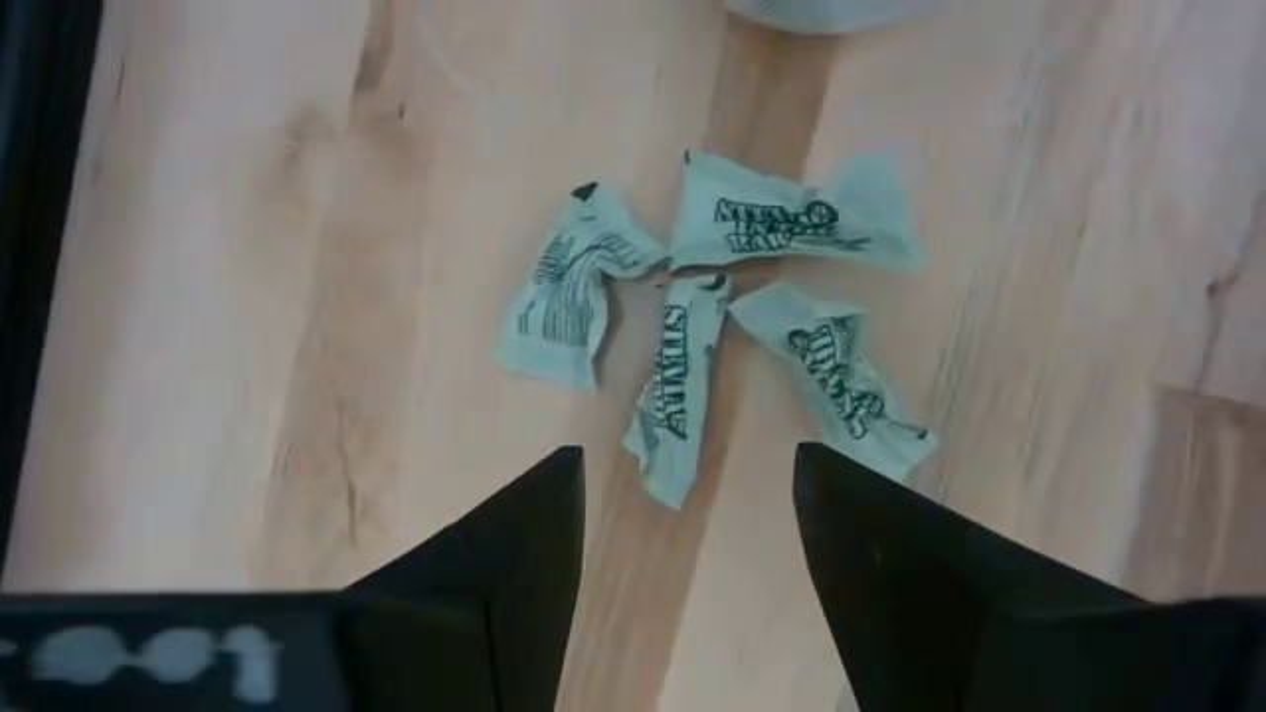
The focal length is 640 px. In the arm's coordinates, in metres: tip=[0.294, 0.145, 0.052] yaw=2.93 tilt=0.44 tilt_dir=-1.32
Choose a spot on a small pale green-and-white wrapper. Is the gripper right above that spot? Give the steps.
Small pale green-and-white wrapper: at (600, 246)
Where the gripper would land: (723, 448)
Offset right in the picture ≈ -0.029 m
Offset up in the picture ≈ 0.051 m
Picture right, in the arm's axes = (cos(yaw), sin(yaw)) = (cos(2.93), sin(2.93)) = (-0.978, 0.210)
Picture up, in the arm's axes = (-sin(yaw), cos(yaw)) = (-0.210, -0.978)
Move = offset right × picture right + offset up × picture up = -0.029 × (-0.978, 0.210) + 0.051 × (-0.210, -0.978) = (0.018, -0.056) m
Target = tip + move = (0.294, 0.145) + (0.018, -0.056) = (0.312, 0.089) m
Distance to move = √(0.018² + (-0.056)²) = 0.059 m
Lined up (within 0.02 m)? 0.059 ≥ 0.02, so no
